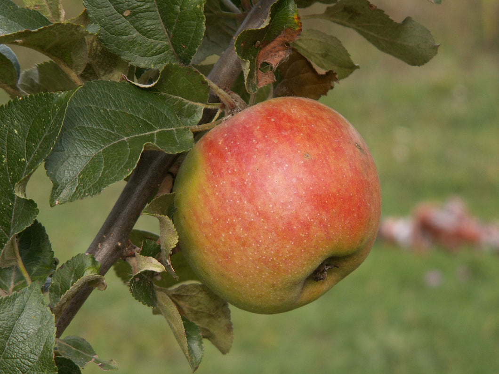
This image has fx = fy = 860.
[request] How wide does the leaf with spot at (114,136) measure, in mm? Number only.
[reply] 32
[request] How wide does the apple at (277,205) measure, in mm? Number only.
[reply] 77
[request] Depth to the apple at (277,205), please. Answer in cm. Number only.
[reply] 29.8
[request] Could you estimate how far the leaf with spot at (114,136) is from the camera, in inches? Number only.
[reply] 11.3
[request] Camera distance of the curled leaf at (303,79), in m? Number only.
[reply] 0.337
